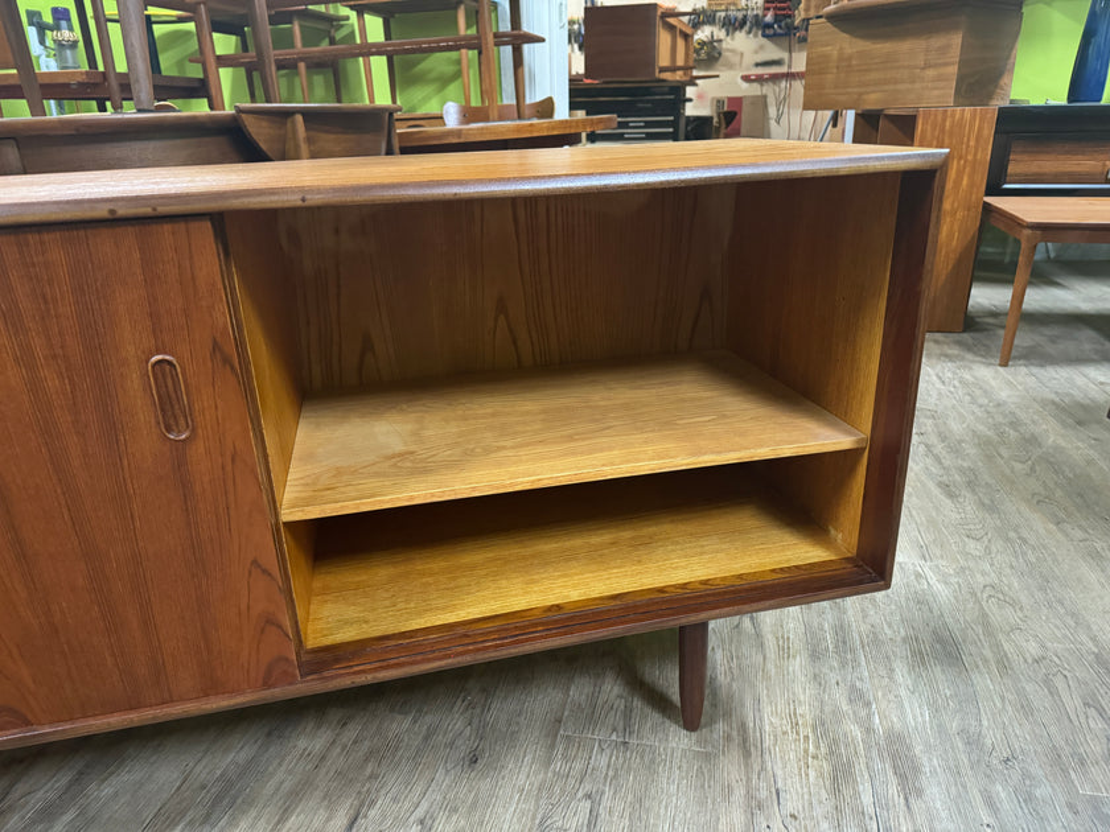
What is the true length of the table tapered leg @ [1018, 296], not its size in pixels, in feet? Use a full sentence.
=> The longest measurement of the table tapered leg @ [1018, 296] is around 1.1ft.
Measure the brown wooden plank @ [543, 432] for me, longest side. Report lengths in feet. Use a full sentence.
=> A ruler laid along the brown wooden plank @ [543, 432] would read about 2.5ft.
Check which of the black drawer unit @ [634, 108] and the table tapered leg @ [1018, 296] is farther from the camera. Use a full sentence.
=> Between the black drawer unit @ [634, 108] and the table tapered leg @ [1018, 296], the object deeper in the scene is the black drawer unit.
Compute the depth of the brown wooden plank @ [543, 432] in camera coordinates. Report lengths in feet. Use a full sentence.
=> The brown wooden plank @ [543, 432] has a depth from the camera of 4.5ft.
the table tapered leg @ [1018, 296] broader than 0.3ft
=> Nope.
